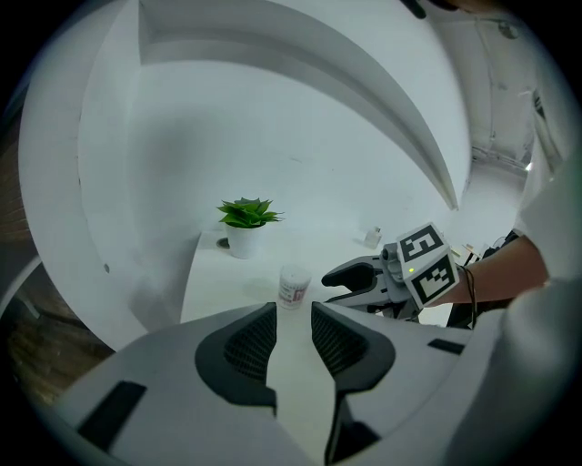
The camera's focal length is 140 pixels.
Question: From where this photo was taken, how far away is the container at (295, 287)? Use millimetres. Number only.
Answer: 223

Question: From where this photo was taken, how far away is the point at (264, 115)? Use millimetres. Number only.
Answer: 355

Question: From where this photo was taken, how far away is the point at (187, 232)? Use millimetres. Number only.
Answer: 419

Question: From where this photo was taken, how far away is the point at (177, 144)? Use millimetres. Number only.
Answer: 293

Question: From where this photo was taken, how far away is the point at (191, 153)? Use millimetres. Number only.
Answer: 323

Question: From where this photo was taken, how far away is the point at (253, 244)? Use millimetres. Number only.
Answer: 343

